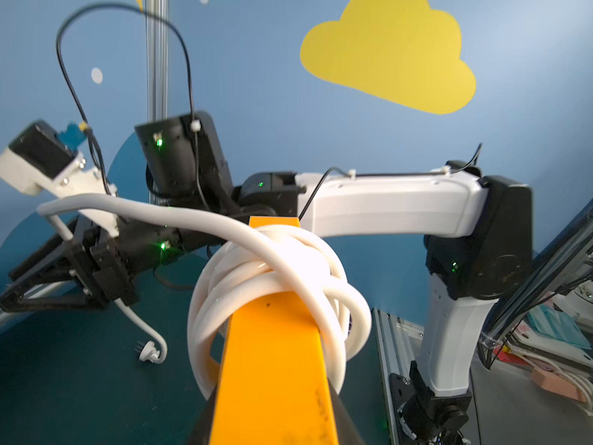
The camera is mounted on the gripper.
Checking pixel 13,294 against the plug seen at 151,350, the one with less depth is pixel 13,294.
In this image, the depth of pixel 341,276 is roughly 12 cm.
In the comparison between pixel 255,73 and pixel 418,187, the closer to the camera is pixel 418,187.
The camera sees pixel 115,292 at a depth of 20 cm.
